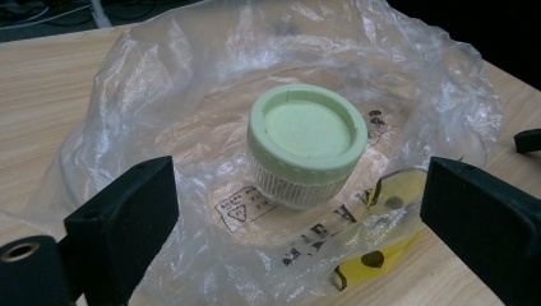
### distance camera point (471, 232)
~7.6 cm.

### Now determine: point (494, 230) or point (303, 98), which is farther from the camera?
Point (303, 98).

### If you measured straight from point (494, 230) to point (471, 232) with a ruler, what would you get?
~0.8 cm.

